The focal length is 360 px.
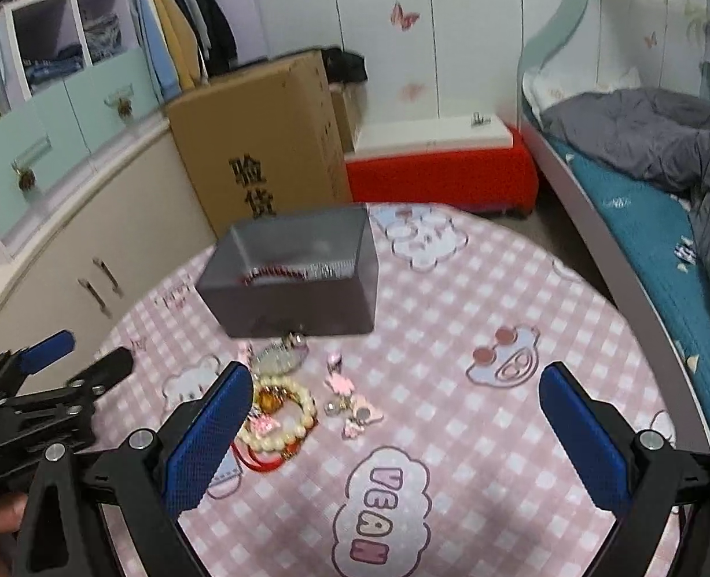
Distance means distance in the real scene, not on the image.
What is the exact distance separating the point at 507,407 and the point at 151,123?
1255 millimetres

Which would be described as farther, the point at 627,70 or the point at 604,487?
the point at 627,70

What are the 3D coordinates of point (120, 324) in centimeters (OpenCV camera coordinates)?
(-29.7, 5.0, 37.8)

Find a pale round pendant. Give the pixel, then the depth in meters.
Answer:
(280,357), 0.296 meters

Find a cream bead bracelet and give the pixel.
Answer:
[286, 418]

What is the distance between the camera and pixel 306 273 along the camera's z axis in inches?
14.32

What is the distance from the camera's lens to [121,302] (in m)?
0.79

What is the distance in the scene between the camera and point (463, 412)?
0.761 ft

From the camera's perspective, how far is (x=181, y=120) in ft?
2.90

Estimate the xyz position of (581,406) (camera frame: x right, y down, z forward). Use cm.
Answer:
(5.8, 3.2, 7.7)

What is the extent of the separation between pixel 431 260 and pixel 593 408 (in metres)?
0.28

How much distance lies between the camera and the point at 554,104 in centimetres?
108.8

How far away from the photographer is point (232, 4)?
42.92 inches

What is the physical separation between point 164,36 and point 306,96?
60.9 cm

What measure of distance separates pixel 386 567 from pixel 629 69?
6.425 feet

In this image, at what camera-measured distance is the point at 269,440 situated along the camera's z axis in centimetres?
24.4

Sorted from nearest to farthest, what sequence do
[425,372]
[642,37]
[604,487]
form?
[604,487], [425,372], [642,37]

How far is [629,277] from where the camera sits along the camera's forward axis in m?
0.66

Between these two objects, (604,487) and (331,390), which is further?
(331,390)
